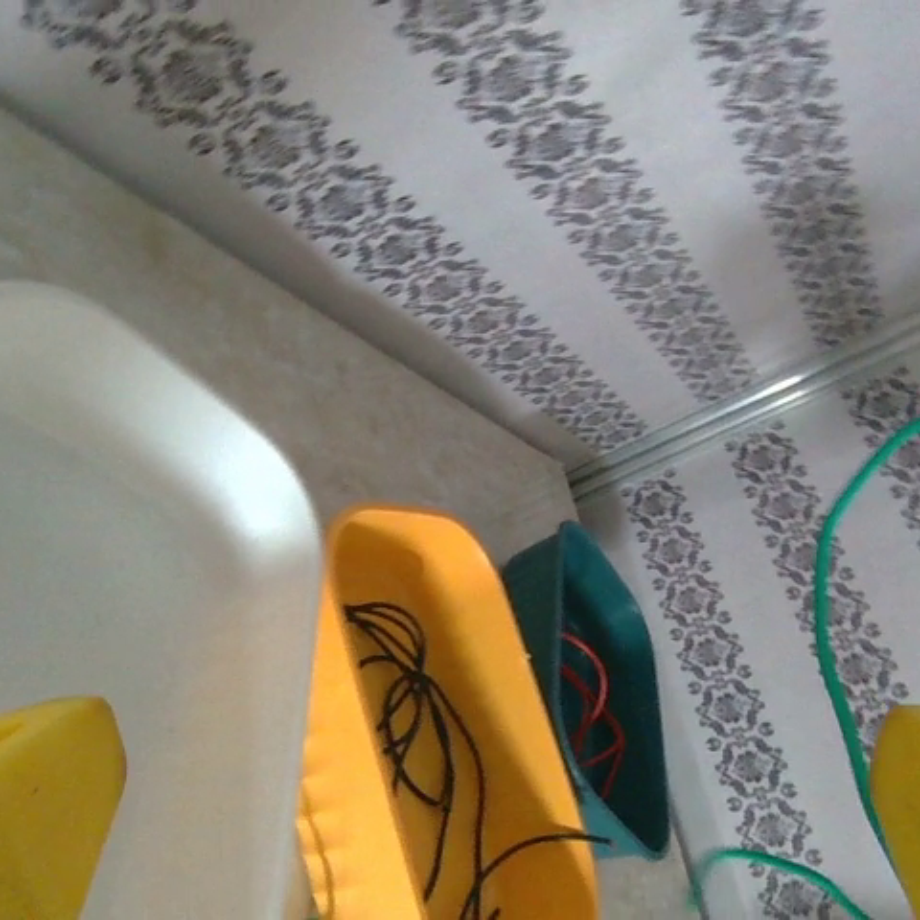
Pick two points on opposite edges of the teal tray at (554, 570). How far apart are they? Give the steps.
Real size ≈ 22.9 cm
Edge pixels: (552, 537), (659, 855)
Size in the image = √((659 - 552)² + (855 - 537)²) = 336 px
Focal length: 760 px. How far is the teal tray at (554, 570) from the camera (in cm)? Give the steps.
Depth = focal length × real size / size in the image = 760 × 22.9 / 336 = 51.8 cm
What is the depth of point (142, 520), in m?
0.324
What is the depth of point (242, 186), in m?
0.460
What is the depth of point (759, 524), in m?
0.821
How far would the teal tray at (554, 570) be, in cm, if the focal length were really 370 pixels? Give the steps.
Depth = focal length × real size / size in the image = 370 × 22.9 / 336 = 25.2 cm
